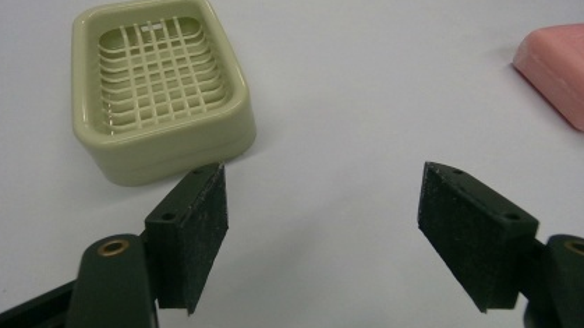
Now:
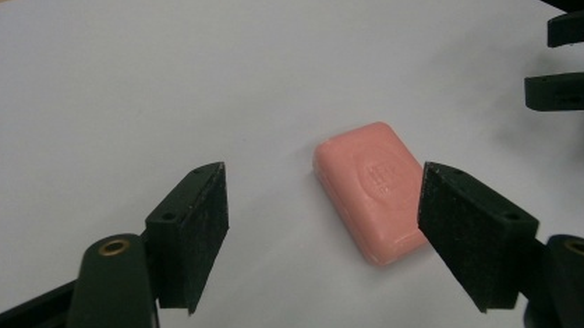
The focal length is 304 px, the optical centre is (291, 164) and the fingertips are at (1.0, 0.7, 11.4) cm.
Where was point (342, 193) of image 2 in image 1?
[560, 65]
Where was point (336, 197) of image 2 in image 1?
[549, 72]
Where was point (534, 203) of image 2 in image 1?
out of view
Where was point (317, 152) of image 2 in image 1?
[528, 38]
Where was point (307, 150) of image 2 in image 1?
[503, 49]
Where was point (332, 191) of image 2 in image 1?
[543, 69]
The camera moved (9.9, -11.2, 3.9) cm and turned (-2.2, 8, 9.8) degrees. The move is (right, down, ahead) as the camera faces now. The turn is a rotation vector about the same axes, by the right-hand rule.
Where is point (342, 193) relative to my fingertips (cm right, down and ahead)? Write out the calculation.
Match in image 1: (560, 65)
Lens distortion: small
Without the rotation = (560, 65) rotated by (2.2, -8, -9.8) degrees = (477, 25)
Shift in y = 25 - 193 = -168 px
Pixels from centre = 25 - 164 = -139 px
Depth = (focal length * move down - pixels from centre * move ahead) / shift = (304 * (-11.2) - (-139) * 3.9) / (-168) = (-3404.8 - (-542.1)) / (-168) = -2862.7 / (-168) = 17.0 cm
Right of the camera = (x - centre x) * depth / focal length = (342 - 291) * 17.0 / 304 = 2.9 cm
Down from the camera = (y - centre y) * depth / focal length = (193 - 164) * 17.0 / 304 = 1.6 cm
Offset = (right, down, depth) - fingertips = (2.9, 1.6, 17.0) - (1.0, 0.7, 11.4) = (1.9, 0.9, 5.6) cm
Between the fingers? no
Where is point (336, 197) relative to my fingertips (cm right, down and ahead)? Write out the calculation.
Match in image 1: (549, 72)
Lens distortion: small
Without the rotation = (549, 72) rotated by (2.2, -8, -9.8) degrees = (468, 33)
Shift in y = 33 - 197 = -164 px
Pixels from centre = 33 - 164 = -131 px
Depth = (focal length * move down - pixels from centre * move ahead) / shift = (304 * (-11.2) - (-131) * 3.9) / (-164) = (-3404.8 - (-510.9)) / (-164) = -2893.9 / (-164) = 17.6 cm
Right of the camera = (x - centre x) * depth / focal length = (336 - 291) * 17.6 / 304 = 2.6 cm
Down from the camera = (y - centre y) * depth / focal length = (197 - 164) * 17.6 / 304 = 1.9 cm
Offset = (right, down, depth) - fingertips = (2.6, 1.9, 17.6) - (1.0, 0.7, 11.4) = (1.6, 1.2, 6.2) cm
Between the fingers? no
